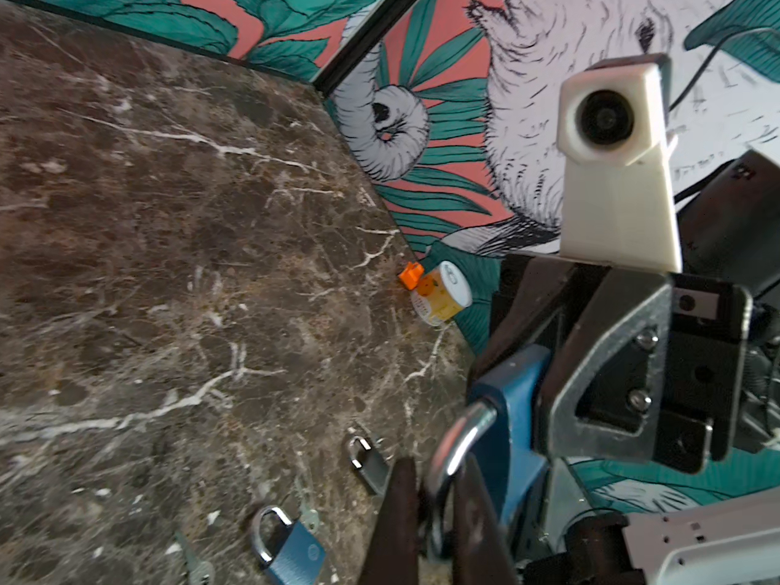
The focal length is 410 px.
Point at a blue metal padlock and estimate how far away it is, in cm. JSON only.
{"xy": [294, 566], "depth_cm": 29.8}
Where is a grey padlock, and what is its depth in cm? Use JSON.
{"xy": [367, 461], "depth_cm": 40.2}
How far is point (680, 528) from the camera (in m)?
0.401
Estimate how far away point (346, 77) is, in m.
0.821
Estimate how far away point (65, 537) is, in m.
0.228
